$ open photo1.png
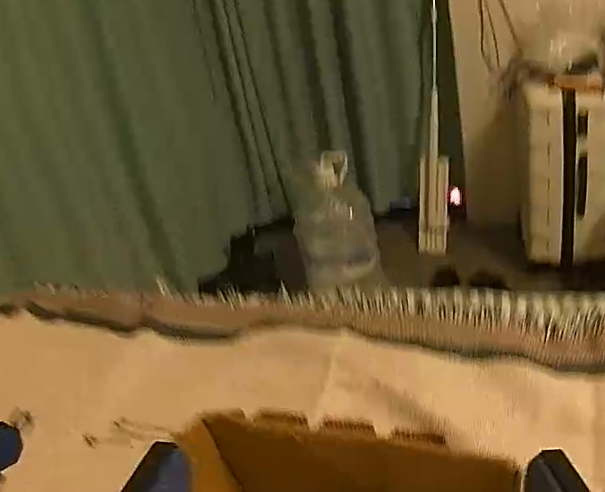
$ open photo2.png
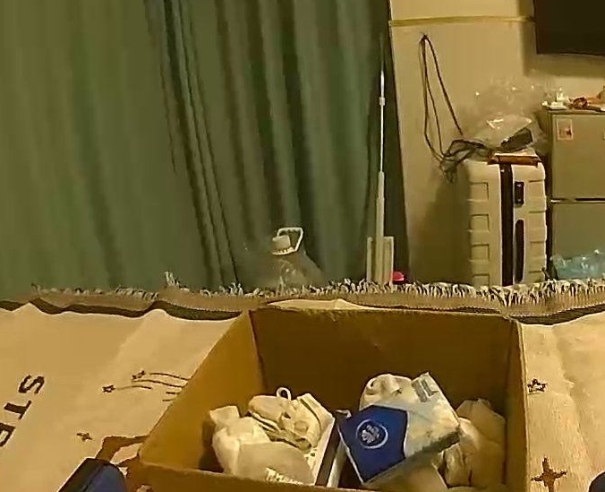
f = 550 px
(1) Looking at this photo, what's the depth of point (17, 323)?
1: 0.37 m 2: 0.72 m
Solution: 2
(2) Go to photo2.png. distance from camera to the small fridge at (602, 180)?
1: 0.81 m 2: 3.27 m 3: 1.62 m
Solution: 3
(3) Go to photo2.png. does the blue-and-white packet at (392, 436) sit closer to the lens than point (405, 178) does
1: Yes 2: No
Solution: 1
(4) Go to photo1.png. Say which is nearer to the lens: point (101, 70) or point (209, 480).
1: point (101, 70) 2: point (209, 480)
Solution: 2
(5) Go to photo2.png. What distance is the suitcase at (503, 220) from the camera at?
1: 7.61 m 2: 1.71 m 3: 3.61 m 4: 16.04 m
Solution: 2
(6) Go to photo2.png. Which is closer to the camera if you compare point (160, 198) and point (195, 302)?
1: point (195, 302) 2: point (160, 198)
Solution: 1
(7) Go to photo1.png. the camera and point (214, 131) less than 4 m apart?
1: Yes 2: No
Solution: 1
